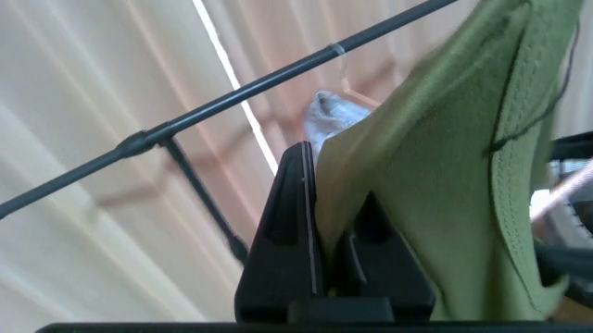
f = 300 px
> How far is the point at (115, 248) from me, looking through this camera in inches? Round it. Return JSON.
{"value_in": 29}
> Do you think the point at (181, 225) or the point at (322, 105) is closer to the camera? Return JSON.
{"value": "point at (322, 105)"}
> Which lies at the greater depth: the point at (174, 170) or the point at (163, 298)? Return JSON.
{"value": "point at (163, 298)"}
> What distance is the point at (113, 128) from the camera at in inches? Round it. Return JSON.
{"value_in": 24}
